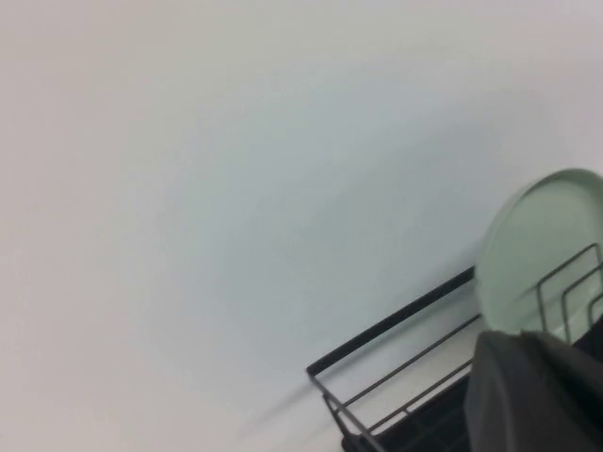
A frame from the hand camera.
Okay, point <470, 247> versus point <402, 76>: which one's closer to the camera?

Point <402, 76>.

